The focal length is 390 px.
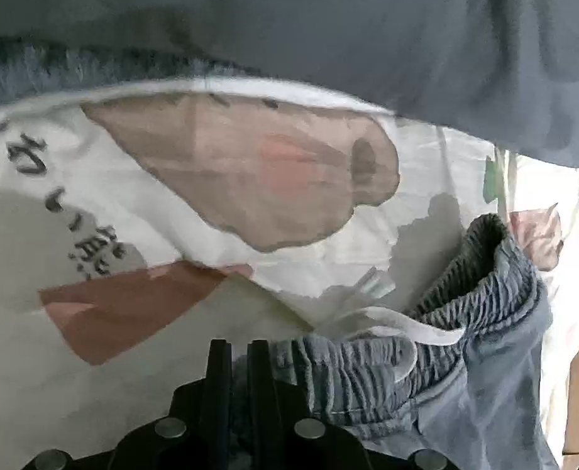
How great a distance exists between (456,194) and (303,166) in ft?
0.552

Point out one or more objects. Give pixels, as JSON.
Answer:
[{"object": "white drawstring", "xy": [400, 323]}]

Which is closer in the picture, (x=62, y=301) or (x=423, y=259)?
(x=62, y=301)

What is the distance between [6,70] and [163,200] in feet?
0.346

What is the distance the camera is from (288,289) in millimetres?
199

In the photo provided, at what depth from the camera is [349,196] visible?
0.242 m

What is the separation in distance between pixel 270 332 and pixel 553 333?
434mm

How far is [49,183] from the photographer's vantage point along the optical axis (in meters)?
0.133

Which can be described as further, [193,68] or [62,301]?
[193,68]

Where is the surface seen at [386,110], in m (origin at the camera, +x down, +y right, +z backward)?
(-0.094, 0.076, -0.278)

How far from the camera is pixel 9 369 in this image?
0.110 m

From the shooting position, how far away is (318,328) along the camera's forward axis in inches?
7.95

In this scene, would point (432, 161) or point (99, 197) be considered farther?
point (432, 161)

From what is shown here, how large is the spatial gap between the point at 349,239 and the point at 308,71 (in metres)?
0.102

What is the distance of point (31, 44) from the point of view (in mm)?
136

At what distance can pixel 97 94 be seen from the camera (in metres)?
0.159

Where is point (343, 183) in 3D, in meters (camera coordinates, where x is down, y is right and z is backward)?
(-0.032, 0.034, -0.241)

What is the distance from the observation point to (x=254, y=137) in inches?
8.09
